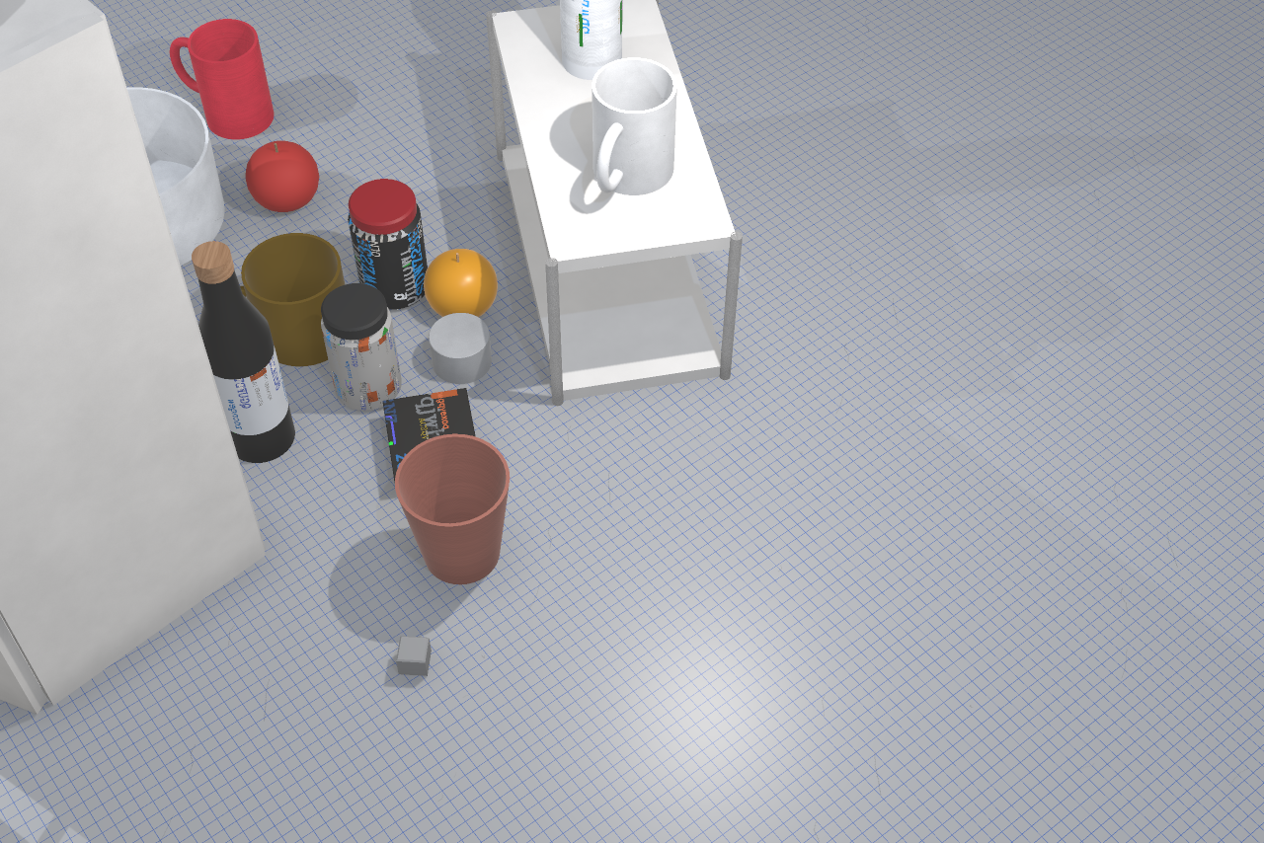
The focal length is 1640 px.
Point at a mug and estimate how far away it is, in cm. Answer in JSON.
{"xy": [292, 280], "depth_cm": 153.8}
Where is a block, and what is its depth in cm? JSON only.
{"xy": [414, 655], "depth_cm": 129.3}
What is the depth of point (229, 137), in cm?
169.5
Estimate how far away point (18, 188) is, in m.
0.969
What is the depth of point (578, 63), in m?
1.471
